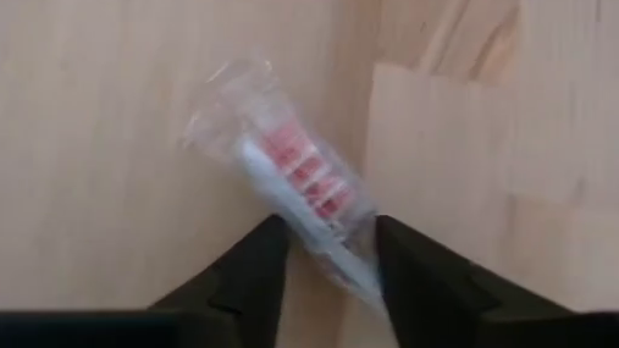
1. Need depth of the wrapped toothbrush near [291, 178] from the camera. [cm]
10.4 centimeters
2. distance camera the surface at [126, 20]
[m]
0.103 meters
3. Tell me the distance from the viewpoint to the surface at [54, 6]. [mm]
100 millimeters
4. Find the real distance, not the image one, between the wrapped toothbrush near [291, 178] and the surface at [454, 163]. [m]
0.049 meters
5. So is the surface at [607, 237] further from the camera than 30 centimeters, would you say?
no
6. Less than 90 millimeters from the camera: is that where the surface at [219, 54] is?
no
